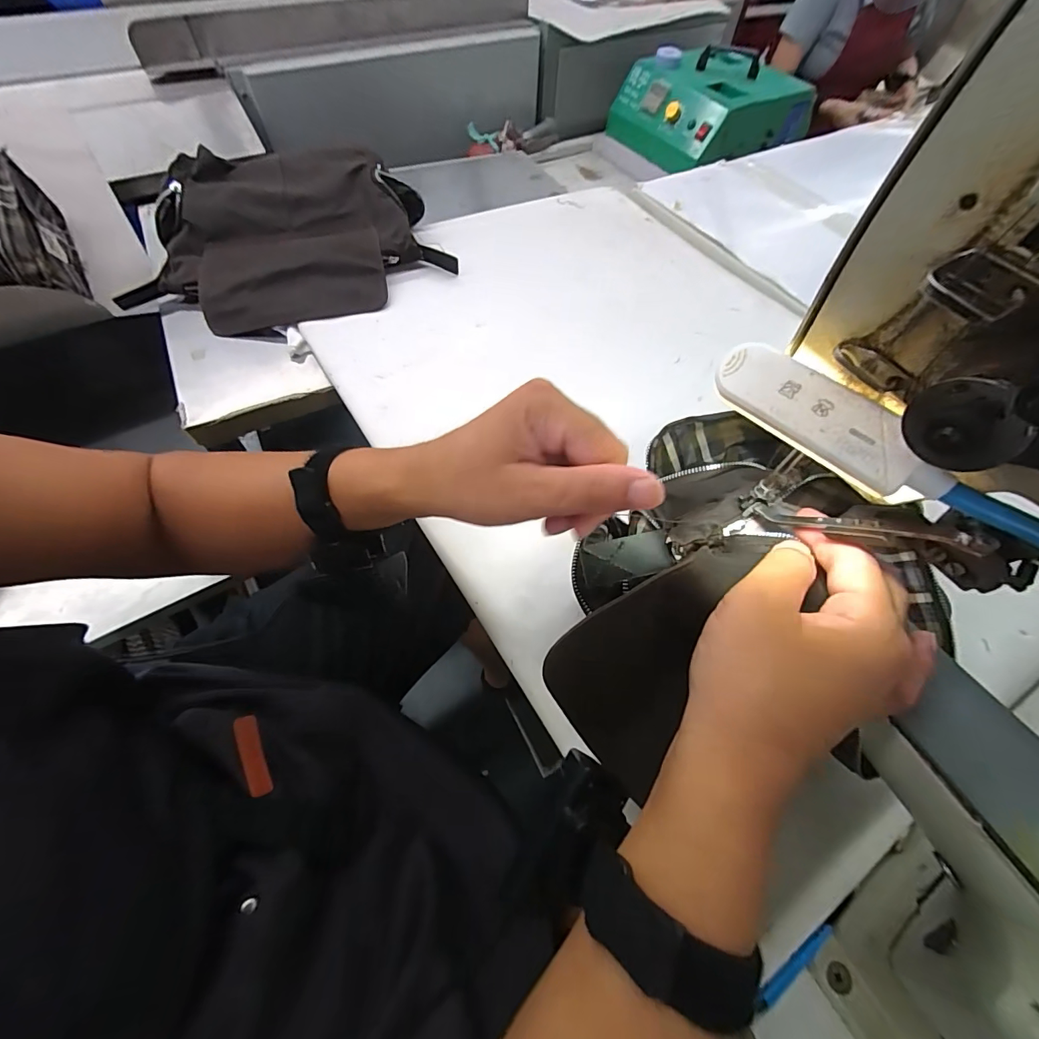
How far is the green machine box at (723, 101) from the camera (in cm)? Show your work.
Edge pixels: (608, 112), (813, 105)
Real span ≈ 48.5 cm
Apparent span = sqrt((813 - 608)^2 + (112 - 105)^2) = 205 px
Focal length ≈ 440 px
Depth = focal length * real span / apparent span = 440 * 48.5 / 205 = 104.1 cm
